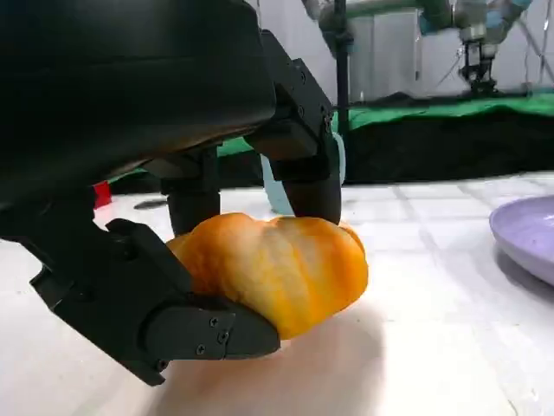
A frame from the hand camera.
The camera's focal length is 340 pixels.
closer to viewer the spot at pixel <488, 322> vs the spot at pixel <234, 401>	the spot at pixel <234, 401>
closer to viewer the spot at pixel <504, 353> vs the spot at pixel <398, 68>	the spot at pixel <504, 353>
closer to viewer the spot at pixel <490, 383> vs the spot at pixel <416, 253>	the spot at pixel <490, 383>
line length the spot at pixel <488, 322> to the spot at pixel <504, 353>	24 millimetres
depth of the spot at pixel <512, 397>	133 millimetres
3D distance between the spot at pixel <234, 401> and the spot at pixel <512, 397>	113 millimetres
